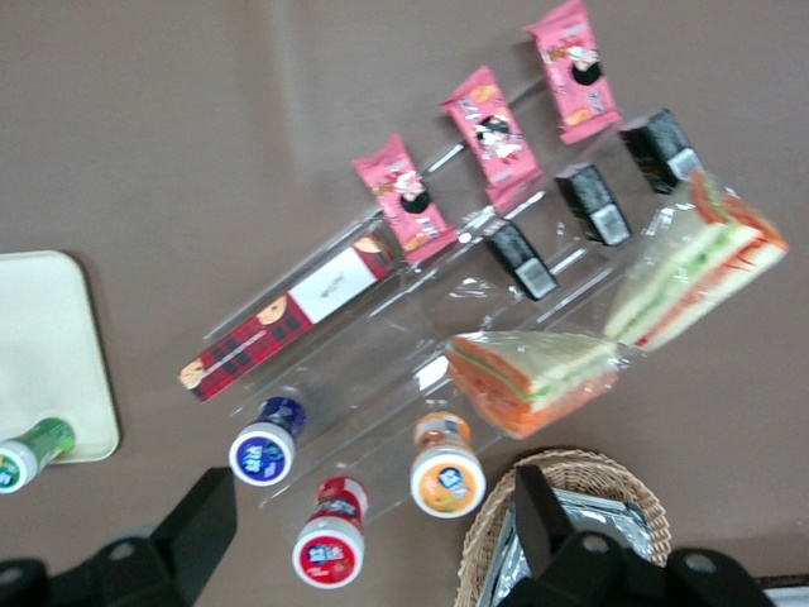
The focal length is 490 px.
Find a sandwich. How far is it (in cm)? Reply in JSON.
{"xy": [689, 264], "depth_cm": 33.4}
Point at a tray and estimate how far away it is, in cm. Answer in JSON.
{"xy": [51, 355], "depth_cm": 59.4}
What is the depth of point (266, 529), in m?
0.642
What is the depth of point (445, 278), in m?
0.567
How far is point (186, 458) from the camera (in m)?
0.622
